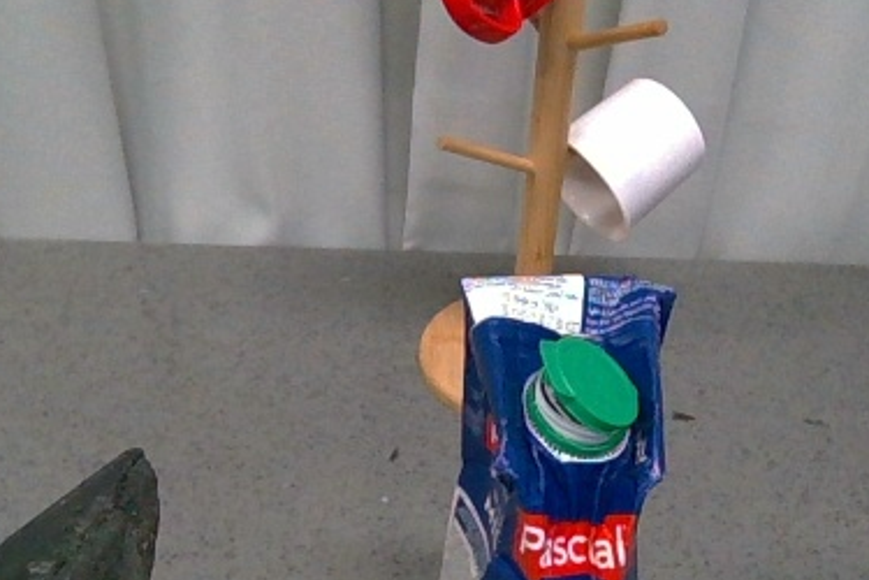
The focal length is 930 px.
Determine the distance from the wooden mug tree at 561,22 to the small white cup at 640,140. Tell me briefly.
I get 85 millimetres.
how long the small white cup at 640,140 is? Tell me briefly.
It's 89 millimetres long.
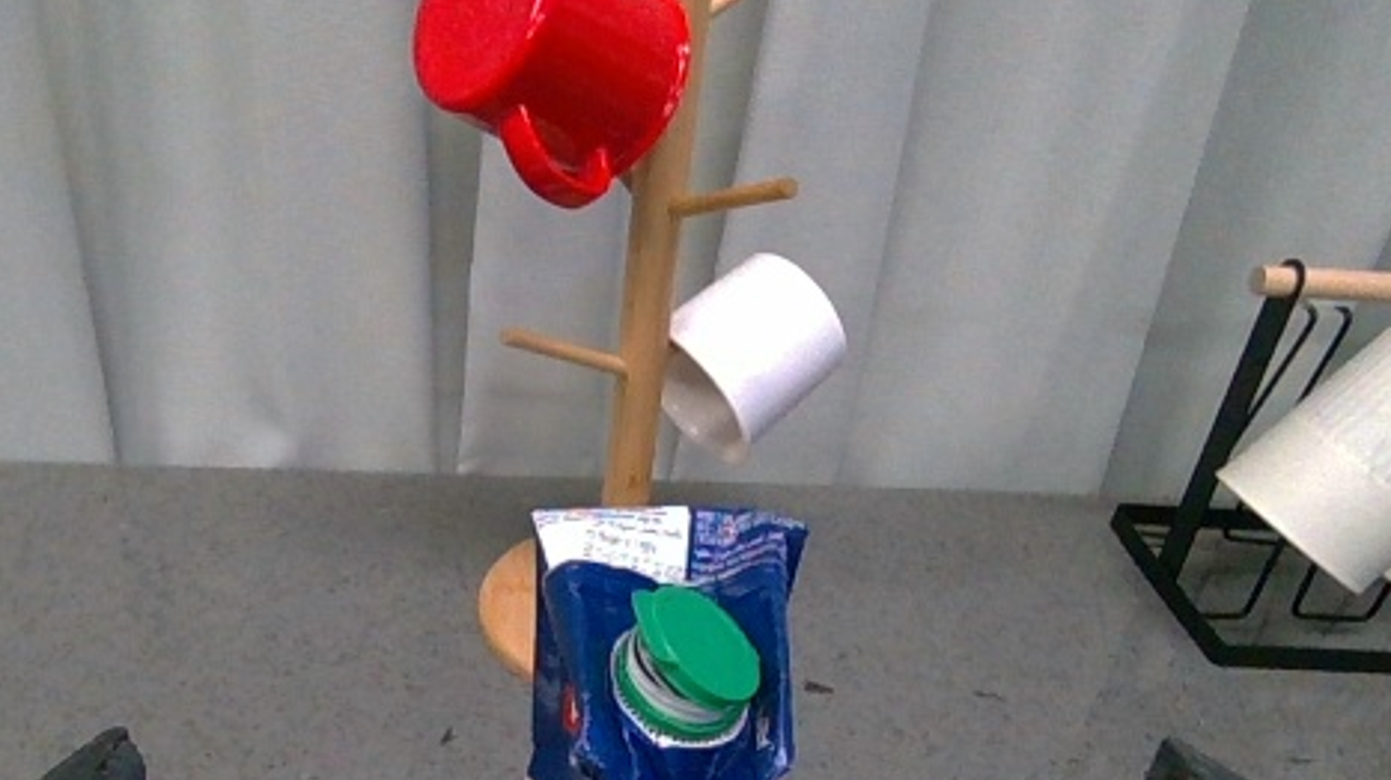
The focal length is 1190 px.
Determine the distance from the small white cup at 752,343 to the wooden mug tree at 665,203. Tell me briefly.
I get 75 millimetres.
